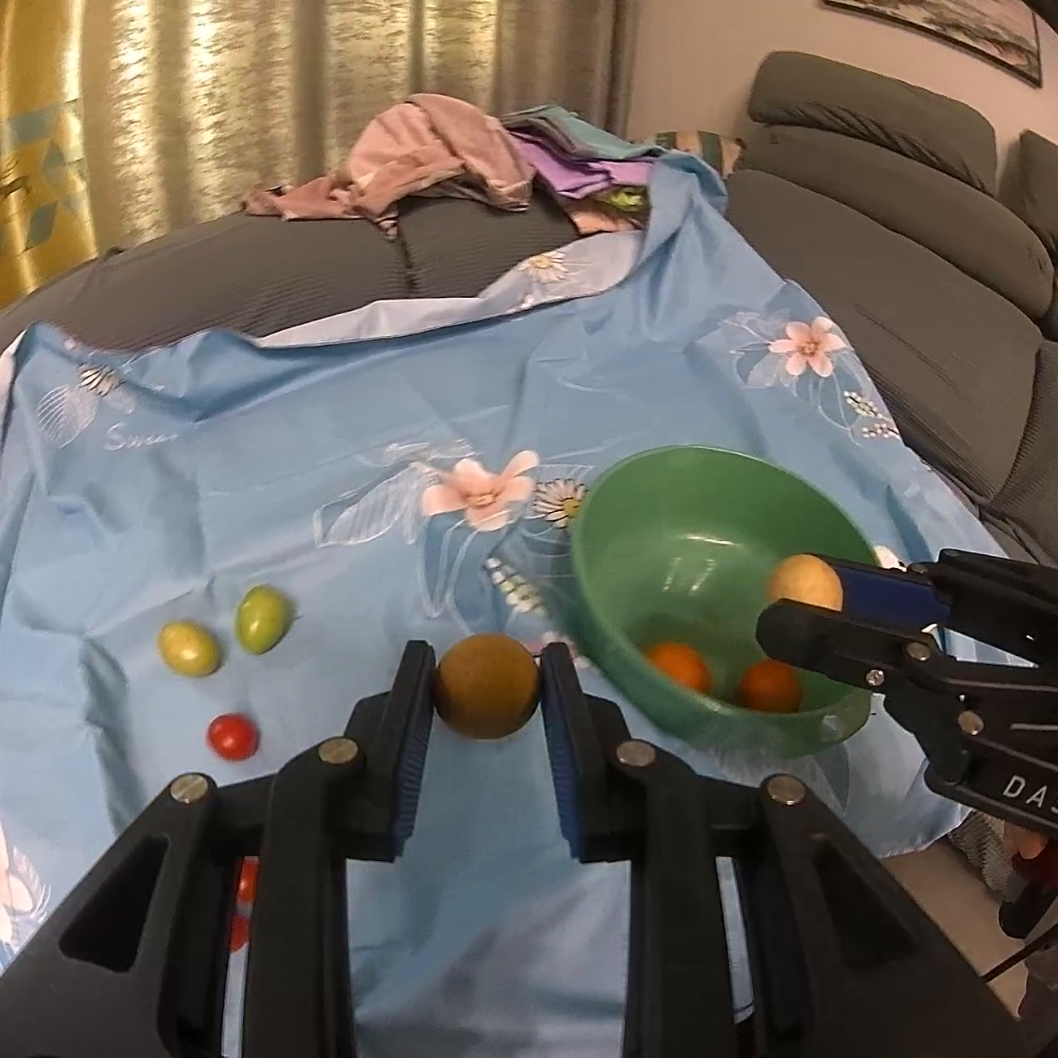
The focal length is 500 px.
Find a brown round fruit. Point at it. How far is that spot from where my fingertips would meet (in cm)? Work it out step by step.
Where the fingertips would meet: at (492, 661), depth ~ 13.1 cm
Brown round fruit: at (487, 686), depth ~ 10.5 cm
Ahead = object depth - fingertip depth = 10.5 - 13.1 = -2.6 cm
Right of the fingertips ~ -0.1 cm
Down from the fingertips ~ -0.1 cm
Straight-line distance = sqrt(ahead**2 + right**2 + down**2) = sqrt((-2.6)**2 + (-0.1)**2 + (-0.1)**2) = 2.6 cm
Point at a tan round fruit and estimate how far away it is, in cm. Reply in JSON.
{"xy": [804, 580], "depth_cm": 12.1}
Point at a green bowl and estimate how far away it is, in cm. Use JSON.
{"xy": [605, 522], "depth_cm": 31.2}
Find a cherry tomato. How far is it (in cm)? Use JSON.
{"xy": [232, 735], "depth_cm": 23.3}
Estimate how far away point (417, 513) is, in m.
0.356
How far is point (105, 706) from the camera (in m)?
0.232
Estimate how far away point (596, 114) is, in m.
1.019
